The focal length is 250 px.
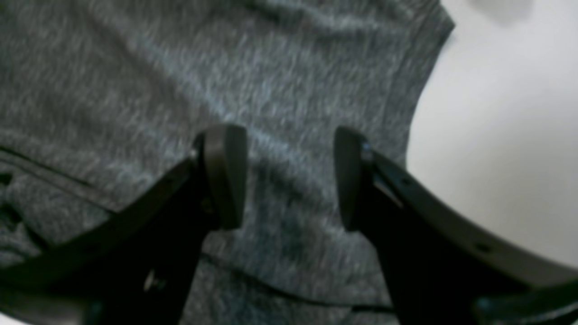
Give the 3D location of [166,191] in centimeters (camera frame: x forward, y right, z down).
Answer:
(7.3, -3.6, 0.8)

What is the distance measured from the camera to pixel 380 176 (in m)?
0.08

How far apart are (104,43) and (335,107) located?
144mm

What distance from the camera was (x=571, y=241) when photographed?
149mm

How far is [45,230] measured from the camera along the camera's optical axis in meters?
0.12

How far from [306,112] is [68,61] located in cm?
14.6

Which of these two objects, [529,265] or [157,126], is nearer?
[529,265]

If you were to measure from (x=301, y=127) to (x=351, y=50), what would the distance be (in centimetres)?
6.2

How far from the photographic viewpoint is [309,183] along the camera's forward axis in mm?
126

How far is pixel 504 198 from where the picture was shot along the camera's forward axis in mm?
148

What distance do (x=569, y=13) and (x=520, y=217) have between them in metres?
0.16

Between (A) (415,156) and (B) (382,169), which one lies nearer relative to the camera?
(B) (382,169)

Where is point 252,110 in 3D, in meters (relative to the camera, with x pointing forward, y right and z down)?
(0.141, -0.021, -0.030)

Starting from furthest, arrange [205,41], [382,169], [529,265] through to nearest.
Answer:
[205,41] → [382,169] → [529,265]

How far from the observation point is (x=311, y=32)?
15.2cm

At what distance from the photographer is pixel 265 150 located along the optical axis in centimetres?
12.8

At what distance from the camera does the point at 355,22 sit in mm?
155

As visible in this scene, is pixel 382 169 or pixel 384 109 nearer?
pixel 382 169

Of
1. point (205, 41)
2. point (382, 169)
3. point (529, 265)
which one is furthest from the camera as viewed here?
point (205, 41)

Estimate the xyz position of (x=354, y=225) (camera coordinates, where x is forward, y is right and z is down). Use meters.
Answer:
(0.092, 0.024, 0.023)

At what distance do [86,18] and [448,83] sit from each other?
0.23 metres

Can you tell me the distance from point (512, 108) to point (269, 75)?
157 mm

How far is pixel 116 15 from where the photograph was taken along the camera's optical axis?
0.480 feet
